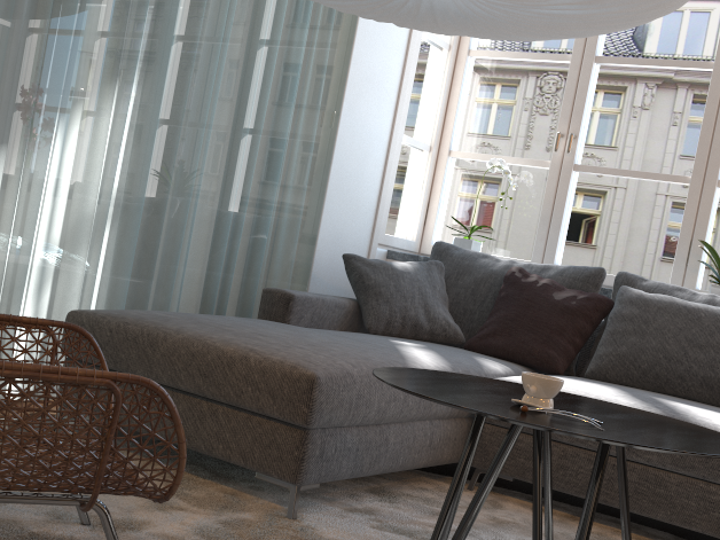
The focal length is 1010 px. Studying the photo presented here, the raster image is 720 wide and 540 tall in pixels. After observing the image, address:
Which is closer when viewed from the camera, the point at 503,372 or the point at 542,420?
the point at 542,420

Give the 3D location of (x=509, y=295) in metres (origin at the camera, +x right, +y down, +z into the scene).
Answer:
(0.62, 0.11, 4.23)

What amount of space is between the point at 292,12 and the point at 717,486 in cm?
245

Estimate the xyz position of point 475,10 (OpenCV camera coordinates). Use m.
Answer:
(0.32, -0.72, 2.86)

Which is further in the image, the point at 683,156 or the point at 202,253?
the point at 683,156

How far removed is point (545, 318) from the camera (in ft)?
13.4

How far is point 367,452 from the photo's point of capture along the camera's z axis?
9.58ft

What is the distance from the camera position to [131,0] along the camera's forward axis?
3.43 meters

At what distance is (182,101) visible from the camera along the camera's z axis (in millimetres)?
3709

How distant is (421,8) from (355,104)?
5.64ft

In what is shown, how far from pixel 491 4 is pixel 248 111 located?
150 cm

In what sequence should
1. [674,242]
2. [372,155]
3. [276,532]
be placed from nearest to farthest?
[276,532] < [372,155] < [674,242]

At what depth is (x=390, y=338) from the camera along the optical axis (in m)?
3.99

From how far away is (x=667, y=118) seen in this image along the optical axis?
199 ft

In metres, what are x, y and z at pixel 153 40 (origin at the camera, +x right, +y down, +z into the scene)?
(-0.72, -0.79, 3.54)

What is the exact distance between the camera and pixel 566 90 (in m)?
5.03

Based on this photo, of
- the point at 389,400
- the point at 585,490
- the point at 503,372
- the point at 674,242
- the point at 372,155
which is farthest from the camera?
the point at 674,242

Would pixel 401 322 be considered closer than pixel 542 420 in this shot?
No

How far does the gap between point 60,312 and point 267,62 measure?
1355 millimetres

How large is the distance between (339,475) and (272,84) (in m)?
1.88

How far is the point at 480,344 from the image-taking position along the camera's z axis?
413cm

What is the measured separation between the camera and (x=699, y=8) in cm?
5988

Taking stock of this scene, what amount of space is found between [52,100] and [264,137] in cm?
109
